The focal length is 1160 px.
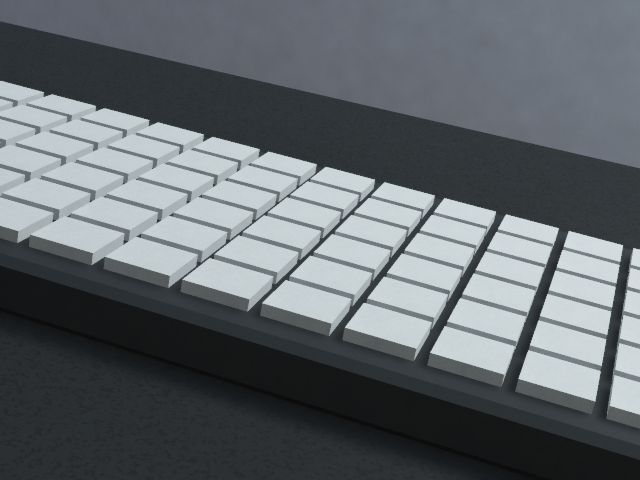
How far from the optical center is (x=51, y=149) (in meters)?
0.324

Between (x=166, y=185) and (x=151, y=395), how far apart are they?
8.8cm

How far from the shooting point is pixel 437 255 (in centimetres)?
30.0

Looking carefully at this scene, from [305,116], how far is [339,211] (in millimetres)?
164

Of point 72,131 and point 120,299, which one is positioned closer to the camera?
point 120,299

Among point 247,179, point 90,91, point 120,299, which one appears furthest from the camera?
point 90,91

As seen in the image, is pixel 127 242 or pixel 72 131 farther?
pixel 72 131

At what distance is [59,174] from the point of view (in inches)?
12.05

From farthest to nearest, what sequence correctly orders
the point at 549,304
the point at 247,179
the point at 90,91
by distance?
the point at 90,91 → the point at 247,179 → the point at 549,304

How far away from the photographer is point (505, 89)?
8.201ft

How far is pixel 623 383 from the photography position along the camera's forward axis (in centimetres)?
24.7

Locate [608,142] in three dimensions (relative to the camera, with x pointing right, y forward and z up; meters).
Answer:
(0.598, 2.401, 0.202)

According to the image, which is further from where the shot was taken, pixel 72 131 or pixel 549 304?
pixel 72 131

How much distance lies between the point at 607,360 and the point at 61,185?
0.468 feet

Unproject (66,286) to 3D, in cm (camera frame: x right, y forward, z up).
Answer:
(-5.6, 25.4, -1.0)

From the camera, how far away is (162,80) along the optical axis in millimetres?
494

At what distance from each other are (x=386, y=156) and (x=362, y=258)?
6.37 inches

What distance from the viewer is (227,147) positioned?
14.08 inches

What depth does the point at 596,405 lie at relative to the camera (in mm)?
241

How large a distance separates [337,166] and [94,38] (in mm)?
2796

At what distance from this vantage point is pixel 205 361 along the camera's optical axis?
249mm

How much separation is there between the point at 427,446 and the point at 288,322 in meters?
0.040

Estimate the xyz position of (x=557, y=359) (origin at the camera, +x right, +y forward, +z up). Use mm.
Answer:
(52, 252, -26)
